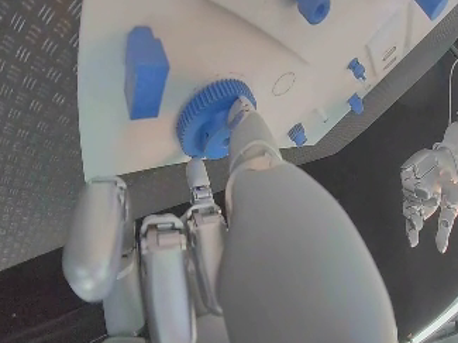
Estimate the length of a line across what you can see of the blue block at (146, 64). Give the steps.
Actual size: about 3.0 cm
Edge pixels: (146, 27), (146, 117)
Size in the image = 117 - 27 = 90 px
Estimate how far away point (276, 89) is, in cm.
15.3
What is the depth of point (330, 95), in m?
0.22
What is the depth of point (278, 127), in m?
0.22
